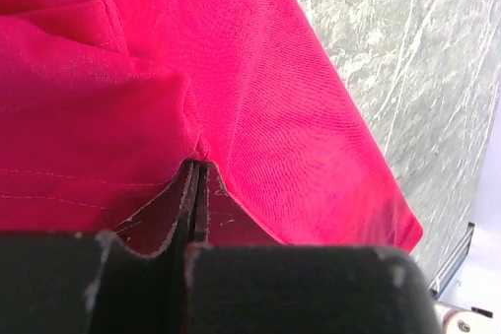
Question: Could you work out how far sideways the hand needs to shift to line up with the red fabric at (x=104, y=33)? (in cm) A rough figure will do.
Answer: Left by 3 centimeters.

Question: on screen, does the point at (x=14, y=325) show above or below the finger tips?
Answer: Below.

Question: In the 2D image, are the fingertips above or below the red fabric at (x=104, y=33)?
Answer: Below.

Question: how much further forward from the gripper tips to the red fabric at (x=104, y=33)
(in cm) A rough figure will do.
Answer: 2 centimeters.

